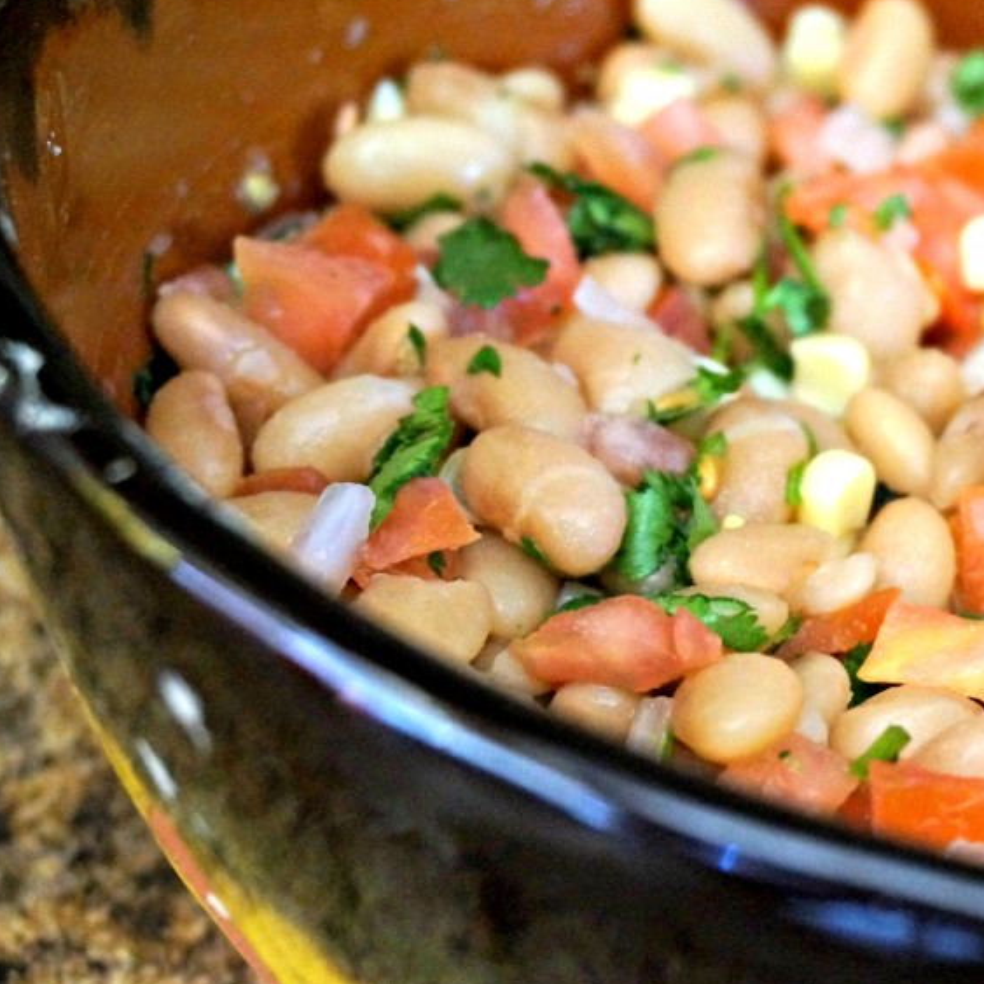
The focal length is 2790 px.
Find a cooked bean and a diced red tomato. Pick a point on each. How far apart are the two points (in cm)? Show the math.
Cooked bean: at (418, 165), depth ≈ 25.8 cm
Diced red tomato: at (617, 645), depth ≈ 20.9 cm
Offset in the image plane ≈ 4.9 cm
Depth offset = 25.8 − 20.9 = 4.9 cm
Total distance = √(offset in the image plane² + depth offset²) = √(4.9² + 4.9²) = 6.9 cm
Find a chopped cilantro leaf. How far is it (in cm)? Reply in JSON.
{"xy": [411, 450], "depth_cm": 22.4}
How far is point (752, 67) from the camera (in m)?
0.288
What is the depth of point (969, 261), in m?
0.264
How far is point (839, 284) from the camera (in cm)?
25.7
